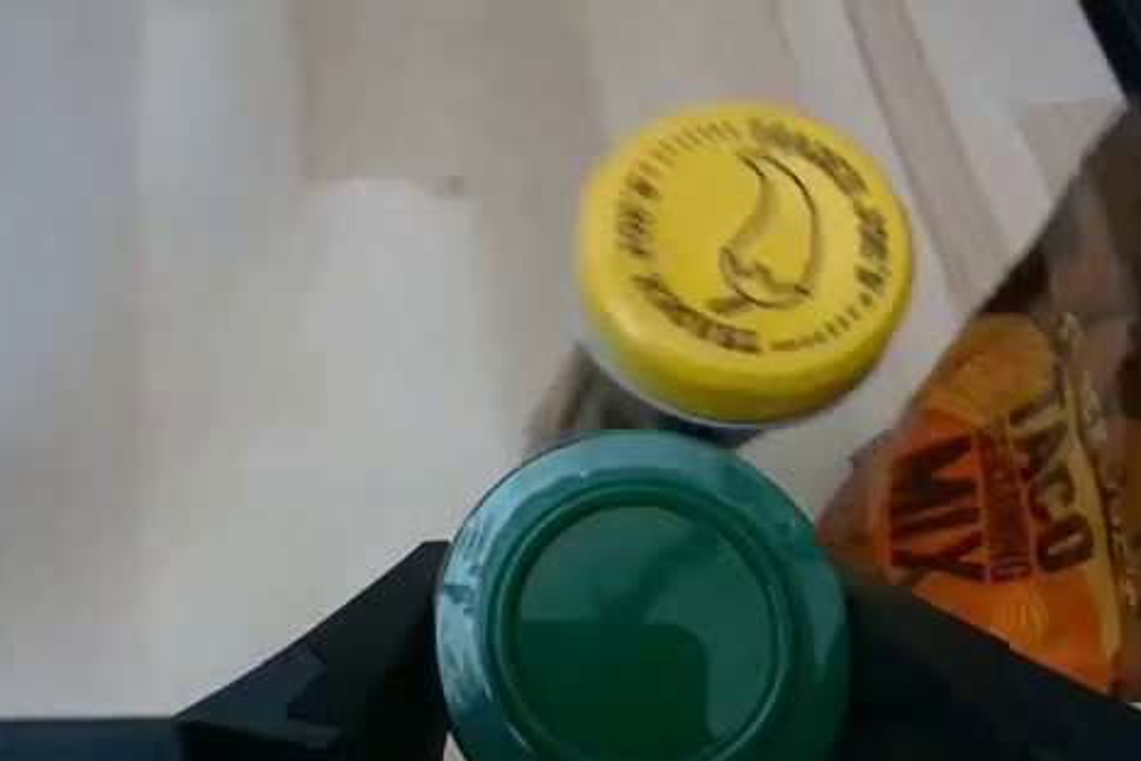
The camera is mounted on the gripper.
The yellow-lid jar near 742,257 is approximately 5 cm in width.
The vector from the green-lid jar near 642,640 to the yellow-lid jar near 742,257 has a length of 6 cm.
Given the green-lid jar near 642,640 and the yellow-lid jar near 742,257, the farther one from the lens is the yellow-lid jar.
